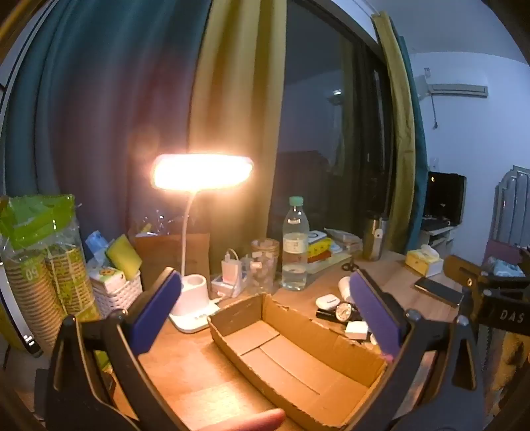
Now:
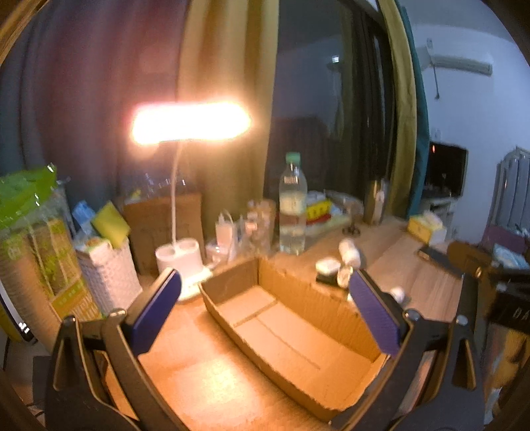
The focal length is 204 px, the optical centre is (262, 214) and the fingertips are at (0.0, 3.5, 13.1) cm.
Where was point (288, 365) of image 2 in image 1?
[290, 390]
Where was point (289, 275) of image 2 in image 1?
[290, 310]
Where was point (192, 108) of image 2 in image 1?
[202, 158]
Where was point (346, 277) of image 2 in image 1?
[345, 312]
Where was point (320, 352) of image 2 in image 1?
[319, 380]
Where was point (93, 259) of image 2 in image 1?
[107, 288]
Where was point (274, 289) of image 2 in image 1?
[276, 324]
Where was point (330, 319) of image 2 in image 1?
[328, 350]
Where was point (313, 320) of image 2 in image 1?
[312, 352]
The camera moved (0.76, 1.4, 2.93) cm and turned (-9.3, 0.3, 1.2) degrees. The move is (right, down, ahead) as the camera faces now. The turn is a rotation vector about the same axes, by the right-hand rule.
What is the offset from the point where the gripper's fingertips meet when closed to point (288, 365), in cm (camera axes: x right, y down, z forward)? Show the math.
Same point in image 1: (290, 390)
Lens distortion: too large to triangulate
Depth by eye ≈ 21.1 cm
Right of the camera ≈ 3.4 cm
Down from the camera ≈ 19.7 cm
From the fingertips = (right, down, depth) - fingertips = (3.4, 19.7, 21.1) - (0.0, 3.5, 13.1) = (3.4, 16.2, 8.0) cm
Between the fingers? no
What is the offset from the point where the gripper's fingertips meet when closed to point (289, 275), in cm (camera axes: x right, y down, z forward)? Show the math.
Same point in image 1: (290, 310)
Lens distortion: small
Without the rotation = (290, 310) rotated by (9.3, -0.3, -1.2) degrees = (289, 272)
Shift in y = 272 - 275 = -3 px, too small to triangulate
Depth by eye ≈ 30.2 cm
Right of the camera ≈ 4.1 cm
Down from the camera ≈ 9.3 cm
From the fingertips = (right, down, depth) - fingertips = (4.1, 9.3, 30.2) - (0.0, 3.5, 13.1) = (4.1, 5.8, 17.1) cm
Between the fingers? no
